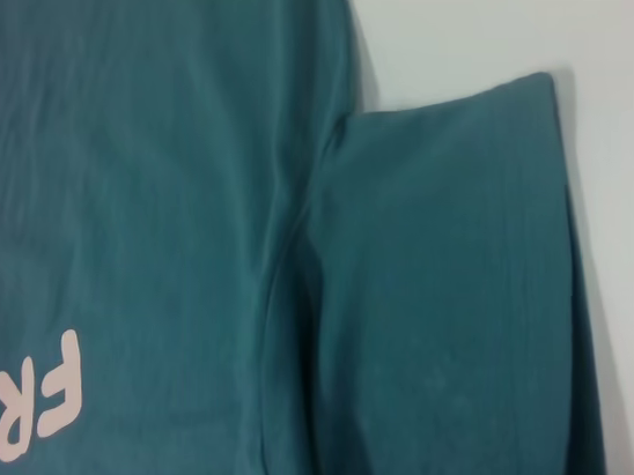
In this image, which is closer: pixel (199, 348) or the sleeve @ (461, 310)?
The sleeve @ (461, 310).
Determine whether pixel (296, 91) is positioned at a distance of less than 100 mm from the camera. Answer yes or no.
No.
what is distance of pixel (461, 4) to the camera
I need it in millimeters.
268 mm.
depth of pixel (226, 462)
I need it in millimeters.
266 mm.
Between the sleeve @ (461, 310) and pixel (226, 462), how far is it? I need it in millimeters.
108 mm.
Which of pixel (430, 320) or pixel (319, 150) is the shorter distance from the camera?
Pixel (430, 320).
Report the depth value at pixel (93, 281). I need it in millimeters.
356 mm.
